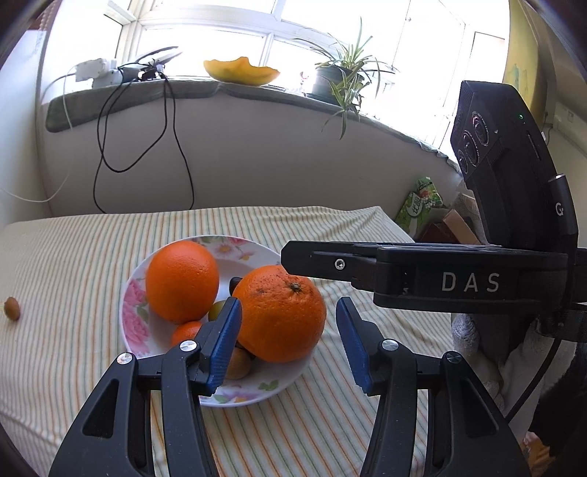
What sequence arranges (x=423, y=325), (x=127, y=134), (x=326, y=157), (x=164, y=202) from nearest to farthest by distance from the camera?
(x=423, y=325) < (x=127, y=134) < (x=164, y=202) < (x=326, y=157)

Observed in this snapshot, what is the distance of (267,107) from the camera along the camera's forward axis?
42.2 centimetres

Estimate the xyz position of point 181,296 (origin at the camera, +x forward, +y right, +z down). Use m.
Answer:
(0.150, -0.079, 0.039)

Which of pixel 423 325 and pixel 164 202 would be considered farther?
pixel 164 202

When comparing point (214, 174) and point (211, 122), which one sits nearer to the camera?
point (211, 122)

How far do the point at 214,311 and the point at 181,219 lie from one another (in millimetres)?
182

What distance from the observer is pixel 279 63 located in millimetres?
936

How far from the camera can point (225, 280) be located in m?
0.23

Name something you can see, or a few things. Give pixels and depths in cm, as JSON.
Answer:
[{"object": "green packet", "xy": [420, 206], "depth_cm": 72.5}, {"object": "potted plant", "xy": [341, 77], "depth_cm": 39.8}]

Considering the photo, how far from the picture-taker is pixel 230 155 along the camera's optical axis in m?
0.47

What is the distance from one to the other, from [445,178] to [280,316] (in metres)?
1.01

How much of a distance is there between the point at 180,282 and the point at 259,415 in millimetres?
120

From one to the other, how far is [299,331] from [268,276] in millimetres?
43

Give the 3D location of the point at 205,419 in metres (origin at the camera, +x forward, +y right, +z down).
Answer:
(0.122, -0.063, 0.132)

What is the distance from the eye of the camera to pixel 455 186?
85.6 cm

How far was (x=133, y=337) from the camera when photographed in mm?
132

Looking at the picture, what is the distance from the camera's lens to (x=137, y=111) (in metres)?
0.31

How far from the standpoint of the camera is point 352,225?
39.4 cm
